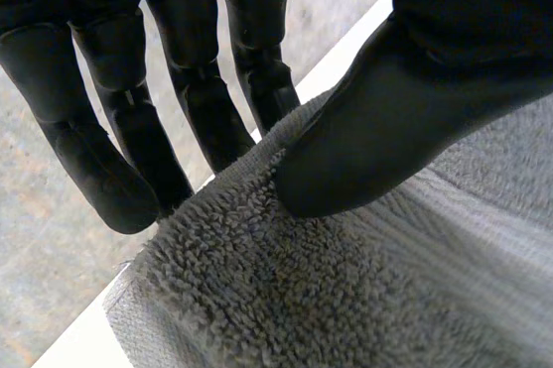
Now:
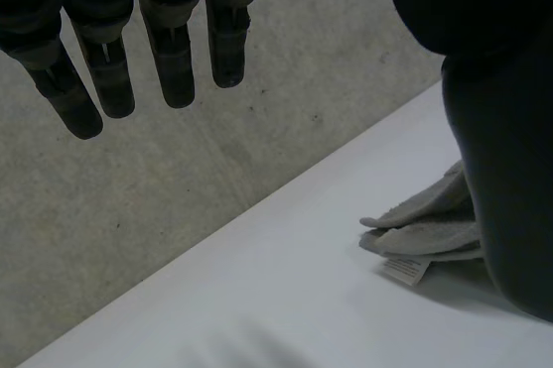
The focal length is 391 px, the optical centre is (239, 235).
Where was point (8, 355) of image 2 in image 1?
[34, 341]
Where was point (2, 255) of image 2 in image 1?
out of view
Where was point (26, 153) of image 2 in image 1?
out of view
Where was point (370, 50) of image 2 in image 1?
out of view
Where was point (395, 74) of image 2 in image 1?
out of view
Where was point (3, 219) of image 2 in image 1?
out of view
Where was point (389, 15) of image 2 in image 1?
out of view
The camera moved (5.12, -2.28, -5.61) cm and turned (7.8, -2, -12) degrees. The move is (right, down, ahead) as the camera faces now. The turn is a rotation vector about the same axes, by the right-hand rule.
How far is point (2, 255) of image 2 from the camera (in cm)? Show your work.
Same point in image 1: out of view, so can't triangulate
Depth ≈ 58.1 cm
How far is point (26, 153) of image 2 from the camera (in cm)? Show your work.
Same point in image 1: out of view, so can't triangulate
Depth ≈ 57.8 cm
